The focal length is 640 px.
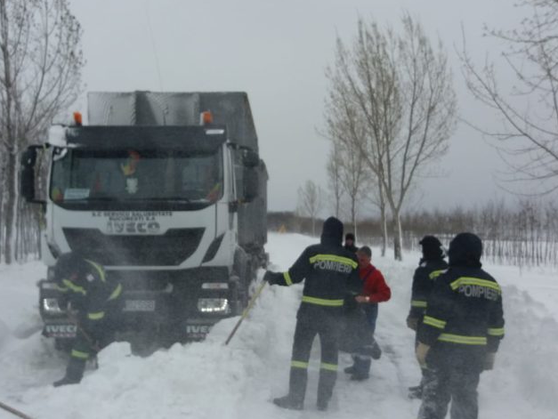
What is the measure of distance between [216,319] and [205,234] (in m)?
1.13

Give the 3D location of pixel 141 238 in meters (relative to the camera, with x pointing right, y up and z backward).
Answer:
(-1.79, -0.38, -8.22)

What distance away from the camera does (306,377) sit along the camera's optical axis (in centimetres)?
661

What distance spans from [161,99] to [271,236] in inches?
2236

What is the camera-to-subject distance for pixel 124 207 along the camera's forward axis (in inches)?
324

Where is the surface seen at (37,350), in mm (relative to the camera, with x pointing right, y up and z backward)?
(-3446, -2021, -8900)

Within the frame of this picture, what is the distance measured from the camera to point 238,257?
9359 millimetres

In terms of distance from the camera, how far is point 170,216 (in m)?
8.26

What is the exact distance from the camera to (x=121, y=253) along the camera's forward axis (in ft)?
26.9

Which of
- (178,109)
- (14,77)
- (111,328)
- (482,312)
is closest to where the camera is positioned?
(482,312)

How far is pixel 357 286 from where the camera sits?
729cm

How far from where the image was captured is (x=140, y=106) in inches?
391

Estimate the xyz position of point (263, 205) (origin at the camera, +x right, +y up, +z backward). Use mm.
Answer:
(-360, 83, -14871)

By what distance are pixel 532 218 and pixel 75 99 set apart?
19.7 metres

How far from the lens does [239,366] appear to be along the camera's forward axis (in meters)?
7.49

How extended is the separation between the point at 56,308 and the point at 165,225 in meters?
1.74

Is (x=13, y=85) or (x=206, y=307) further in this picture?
(x=13, y=85)

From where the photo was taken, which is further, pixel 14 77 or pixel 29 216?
pixel 29 216

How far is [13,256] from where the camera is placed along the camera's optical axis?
23199mm

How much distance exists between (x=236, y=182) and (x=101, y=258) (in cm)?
230

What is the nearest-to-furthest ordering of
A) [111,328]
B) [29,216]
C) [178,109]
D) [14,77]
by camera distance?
1. [111,328]
2. [178,109]
3. [14,77]
4. [29,216]

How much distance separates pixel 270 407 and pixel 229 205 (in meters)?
3.06

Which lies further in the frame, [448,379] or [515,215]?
[515,215]
